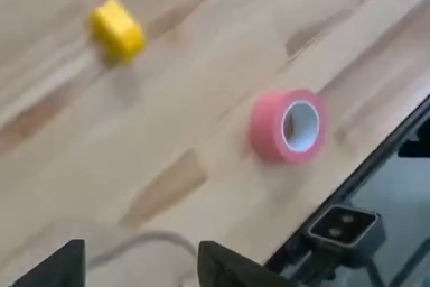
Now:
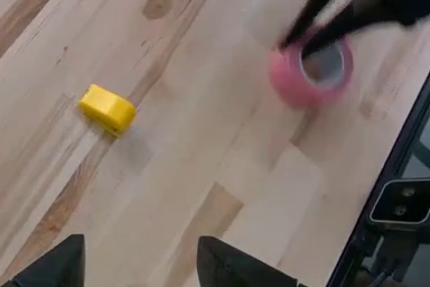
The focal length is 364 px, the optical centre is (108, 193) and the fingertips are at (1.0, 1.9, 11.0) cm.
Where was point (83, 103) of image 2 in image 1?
[99, 15]
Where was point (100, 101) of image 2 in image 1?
[116, 20]
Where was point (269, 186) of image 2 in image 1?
[235, 173]
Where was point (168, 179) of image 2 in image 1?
[149, 128]
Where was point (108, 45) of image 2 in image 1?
out of view
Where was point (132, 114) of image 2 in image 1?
[140, 49]
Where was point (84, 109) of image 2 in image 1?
[96, 22]
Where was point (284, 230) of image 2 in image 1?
[234, 216]
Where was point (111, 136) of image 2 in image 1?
[110, 63]
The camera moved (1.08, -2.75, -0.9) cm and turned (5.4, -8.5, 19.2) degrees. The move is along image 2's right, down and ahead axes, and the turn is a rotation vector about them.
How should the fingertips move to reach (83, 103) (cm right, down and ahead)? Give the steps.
Match in image 1: (99, 15)
Lens distortion: small
With the camera's turn undone = (99, 15) rotated by (-5.4, 8.5, -19.2) degrees = (101, 59)
Parallax in y = 59 - 103 = -44 px
Pixels from centre = 59 - 193 = -134 px
Depth = (focal length * move down - pixels from centre * move ahead) / parallax = (364 * (-2.75) - (-134) * (-0.9)) / (-44) = (-1001 - 120.6) / (-44) = -1121.6 / (-44) = 25.5 cm
Right of the camera = (x - centre x) * depth / focal length = (83 - 108) * 25.5 / 364 = -1.8 cm
Down from the camera = (y - centre y) * depth / focal length = (103 - 193) * 25.5 / 364 = -6.3 cm
Offset = (right, down, depth) - fingertips = (-1.8, -6.3, 25.5) - (1.0, 1.9, 11.0) = (-2.8, -8.2, 14.5) cm
Would closing now pinch that exact spot? no
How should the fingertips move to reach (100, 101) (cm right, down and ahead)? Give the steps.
Match in image 1: (116, 20)
Lens distortion: small
With the camera's turn undone = (116, 20) rotated by (-5.4, 8.5, -19.2) degrees = (118, 57)
Parallax in y = 57 - 101 = -44 px
Pixels from centre = 57 - 193 = -136 px
Depth = (focal length * move down - pixels from centre * move ahead) / parallax = (364 * (-2.75) - (-136) * (-0.9)) / (-44) = (-1001 - 122.4) / (-44) = -1123.4 / (-44) = 25.5 cm
Right of the camera = (x - centre x) * depth / focal length = (100 - 108) * 25.5 / 364 = -0.6 cm
Down from the camera = (y - centre y) * depth / focal length = (101 - 193) * 25.5 / 364 = -6.4 cm
Offset = (right, down, depth) - fingertips = (-0.6, -6.4, 25.5) - (1.0, 1.9, 11.0) = (-1.6, -8.3, 14.5) cm
Would closing now pinch that exact spot? no
